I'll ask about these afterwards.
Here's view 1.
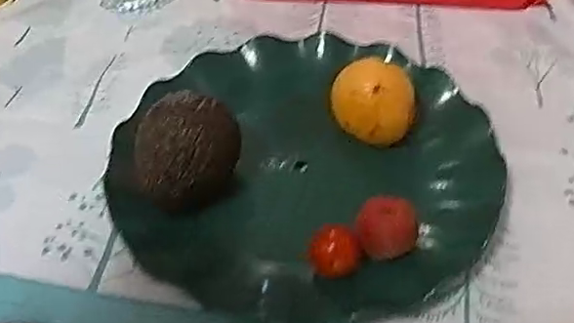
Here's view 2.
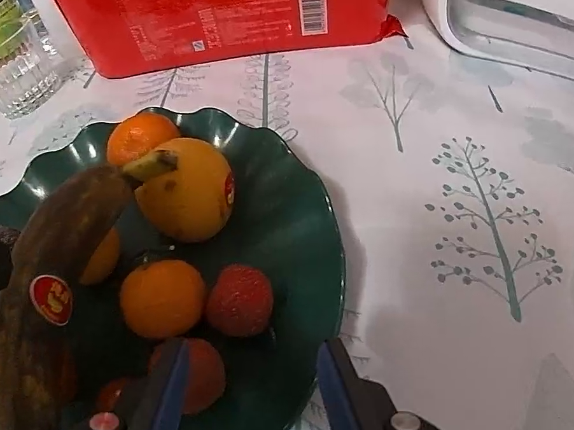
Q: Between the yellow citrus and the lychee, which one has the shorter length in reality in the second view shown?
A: the lychee
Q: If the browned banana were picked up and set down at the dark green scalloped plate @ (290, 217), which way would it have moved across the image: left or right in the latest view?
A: right
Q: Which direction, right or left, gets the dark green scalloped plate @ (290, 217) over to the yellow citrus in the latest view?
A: left
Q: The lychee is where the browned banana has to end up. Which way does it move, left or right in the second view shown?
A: right
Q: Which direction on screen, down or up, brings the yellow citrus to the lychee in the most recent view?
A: down
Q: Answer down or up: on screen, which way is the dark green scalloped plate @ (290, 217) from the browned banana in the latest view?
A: up
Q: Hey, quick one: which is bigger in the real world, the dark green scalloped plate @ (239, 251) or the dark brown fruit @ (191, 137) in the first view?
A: the dark green scalloped plate
